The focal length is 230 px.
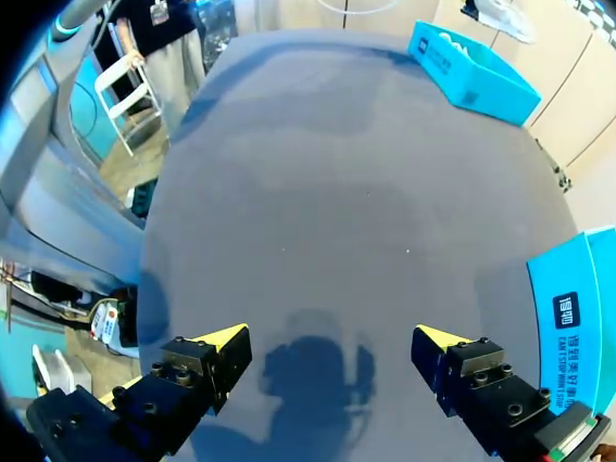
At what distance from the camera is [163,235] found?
0.306 meters

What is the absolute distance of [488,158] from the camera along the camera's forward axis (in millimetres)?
352

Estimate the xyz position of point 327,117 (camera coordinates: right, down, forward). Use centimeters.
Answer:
(3.2, -21.3, 38.9)

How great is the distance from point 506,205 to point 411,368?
34.2 centimetres

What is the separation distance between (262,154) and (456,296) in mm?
363

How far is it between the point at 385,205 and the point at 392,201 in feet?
0.049

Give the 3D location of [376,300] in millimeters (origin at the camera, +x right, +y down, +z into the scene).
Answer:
(82, 84, 258)

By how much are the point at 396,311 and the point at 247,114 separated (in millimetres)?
434

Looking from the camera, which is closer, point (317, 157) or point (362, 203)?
point (362, 203)

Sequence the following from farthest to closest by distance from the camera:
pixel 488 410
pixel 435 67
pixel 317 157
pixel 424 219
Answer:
pixel 435 67, pixel 317 157, pixel 424 219, pixel 488 410

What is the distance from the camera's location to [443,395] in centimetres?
6.1

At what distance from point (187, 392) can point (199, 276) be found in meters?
0.251

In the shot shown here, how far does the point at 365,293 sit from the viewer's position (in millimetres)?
262

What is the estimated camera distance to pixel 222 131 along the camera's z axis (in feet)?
1.275

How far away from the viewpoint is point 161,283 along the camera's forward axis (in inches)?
10.85

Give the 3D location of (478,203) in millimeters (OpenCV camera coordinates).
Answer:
(287, -53, 308)

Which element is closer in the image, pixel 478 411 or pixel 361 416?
pixel 478 411

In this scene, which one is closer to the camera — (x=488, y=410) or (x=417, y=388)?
(x=488, y=410)

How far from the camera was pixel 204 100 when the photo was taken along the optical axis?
0.448 m

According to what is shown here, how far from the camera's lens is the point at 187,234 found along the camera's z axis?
0.304m

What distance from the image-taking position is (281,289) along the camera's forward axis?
0.269m

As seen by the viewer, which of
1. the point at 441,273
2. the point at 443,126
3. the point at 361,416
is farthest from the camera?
the point at 443,126

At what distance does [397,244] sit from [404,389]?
19.1cm
